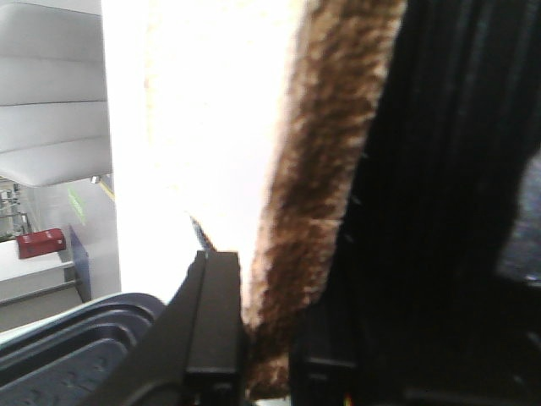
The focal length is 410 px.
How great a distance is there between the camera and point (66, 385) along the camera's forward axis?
0.502ft

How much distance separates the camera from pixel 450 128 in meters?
0.090

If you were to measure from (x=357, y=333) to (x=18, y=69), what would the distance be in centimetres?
135.3

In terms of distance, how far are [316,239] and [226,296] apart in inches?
0.97

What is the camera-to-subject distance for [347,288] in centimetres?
9.4

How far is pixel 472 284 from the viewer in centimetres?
9.1

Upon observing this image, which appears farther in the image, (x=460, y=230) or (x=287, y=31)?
(x=460, y=230)

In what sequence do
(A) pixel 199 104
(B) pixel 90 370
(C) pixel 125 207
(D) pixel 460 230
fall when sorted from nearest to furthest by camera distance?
(D) pixel 460 230 → (A) pixel 199 104 → (B) pixel 90 370 → (C) pixel 125 207

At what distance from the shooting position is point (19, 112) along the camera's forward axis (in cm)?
120.6

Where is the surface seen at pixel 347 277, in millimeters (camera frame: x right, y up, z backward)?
(18, -22, -97)

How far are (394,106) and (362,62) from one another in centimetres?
3.5

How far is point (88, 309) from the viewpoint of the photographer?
0.181 meters

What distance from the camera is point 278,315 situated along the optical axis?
0.085 metres

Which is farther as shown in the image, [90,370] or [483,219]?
[90,370]

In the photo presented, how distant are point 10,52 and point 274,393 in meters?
1.326

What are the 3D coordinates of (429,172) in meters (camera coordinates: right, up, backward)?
(0.037, 0.003, -0.096)

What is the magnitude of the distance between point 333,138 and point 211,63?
5.4 cm

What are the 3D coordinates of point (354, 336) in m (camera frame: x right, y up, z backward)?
(0.016, -0.030, -0.081)

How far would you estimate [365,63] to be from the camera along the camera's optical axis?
0.070 meters

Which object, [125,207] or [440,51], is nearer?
[440,51]

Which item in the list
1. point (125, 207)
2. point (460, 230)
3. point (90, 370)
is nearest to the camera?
point (460, 230)

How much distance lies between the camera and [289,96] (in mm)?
70
